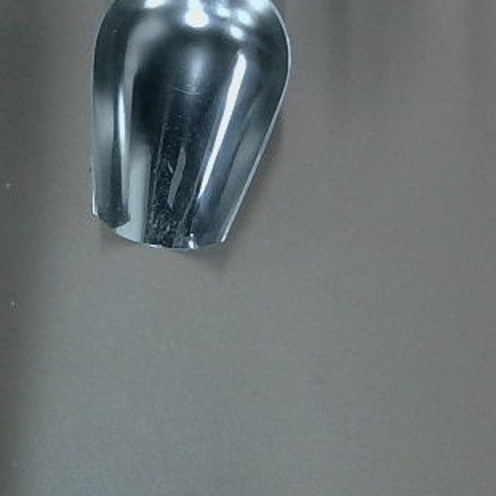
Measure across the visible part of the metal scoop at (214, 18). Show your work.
Physical size: about 8.6 cm
Endpoints: (106, 14), (282, 21)
Size in pixels = sqrt((282 - 106)^2 + (21 - 14)^2) = 176 px
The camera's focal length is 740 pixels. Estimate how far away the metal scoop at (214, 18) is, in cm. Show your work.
Depth = focal length * physical size / size in pixels = 740 * 8.6 / 176 = 36.2 cm
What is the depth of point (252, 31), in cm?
36.4
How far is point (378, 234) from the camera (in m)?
0.404
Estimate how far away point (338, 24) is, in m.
0.404
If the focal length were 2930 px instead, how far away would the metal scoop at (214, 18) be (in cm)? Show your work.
Depth = focal length * physical size / size in pixels = 2930 * 8.6 / 176 = 143.2 cm
